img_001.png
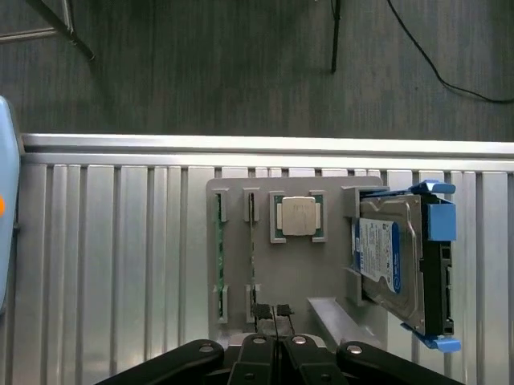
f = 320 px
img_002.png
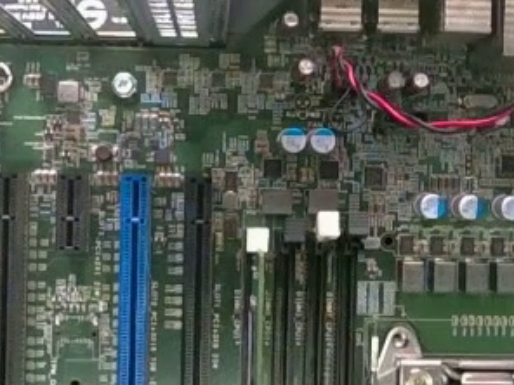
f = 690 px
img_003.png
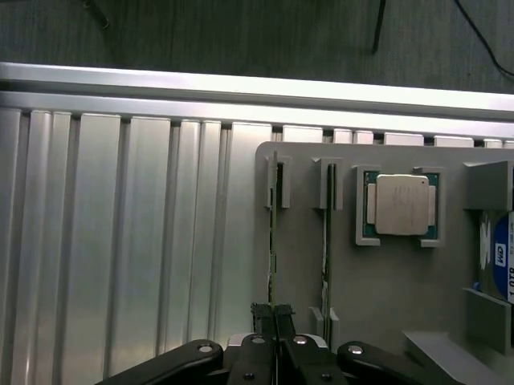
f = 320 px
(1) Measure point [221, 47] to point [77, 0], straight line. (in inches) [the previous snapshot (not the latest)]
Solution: 2.5
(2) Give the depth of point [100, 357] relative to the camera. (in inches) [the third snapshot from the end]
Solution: 14.2
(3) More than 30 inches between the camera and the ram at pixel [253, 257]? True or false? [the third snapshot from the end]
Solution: false
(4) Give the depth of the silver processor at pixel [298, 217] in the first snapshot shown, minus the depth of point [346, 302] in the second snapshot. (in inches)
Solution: 5.2
